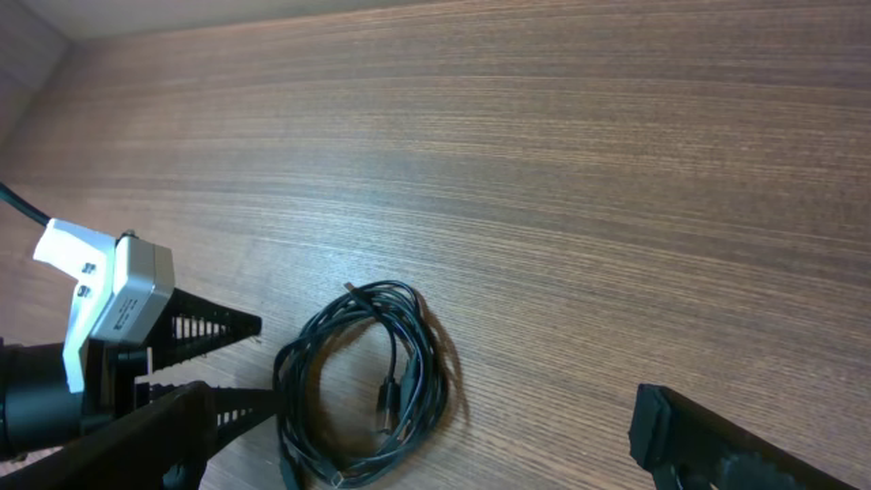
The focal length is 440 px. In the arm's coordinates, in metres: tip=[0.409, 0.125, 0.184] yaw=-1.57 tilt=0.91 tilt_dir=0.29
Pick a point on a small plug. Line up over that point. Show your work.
Small plug: at (388, 392)
Where the gripper would land: (542, 432)
Offset right in the picture ~ -0.091 m
Offset up in the picture ~ 0.022 m
Picture right, in the arm's axes = (cos(yaw), sin(yaw)) = (cos(-1.57), sin(-1.57)) = (0.001, -1.000)
Picture up, in the arm's axes = (-sin(yaw), cos(yaw)) = (1.000, 0.001)
Move = offset right * picture right + offset up * picture up = -0.091 * (0.001, -1.000) + 0.022 * (1.000, 0.001) = (0.022, 0.091) m
New position = tip + move = (0.409, 0.125) + (0.022, 0.091) = (0.431, 0.216) m
Distance to move = sqrt(0.022**2 + 0.091**2) = 0.094 m
Lined up before the move (within 0.02 m)? 0.094 >= 0.02, so no
